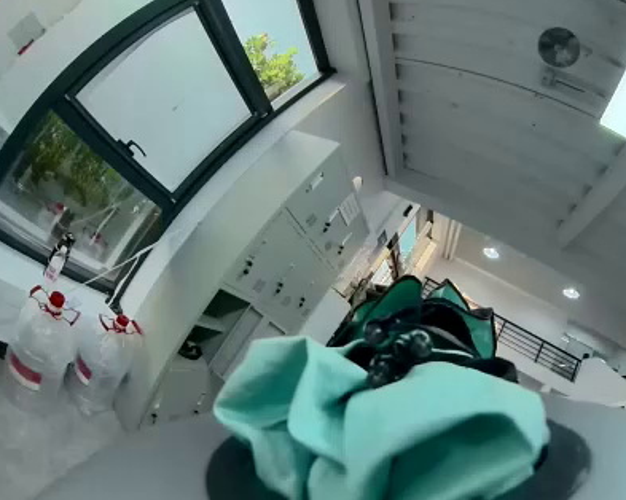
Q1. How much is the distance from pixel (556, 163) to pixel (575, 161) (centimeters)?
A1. 15.6 cm.

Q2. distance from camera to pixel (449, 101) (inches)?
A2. 61.9 in.

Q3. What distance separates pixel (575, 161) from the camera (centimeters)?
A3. 102.6 cm.

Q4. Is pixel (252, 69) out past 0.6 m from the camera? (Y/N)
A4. Y.

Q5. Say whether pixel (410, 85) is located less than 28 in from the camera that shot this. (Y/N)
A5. N.

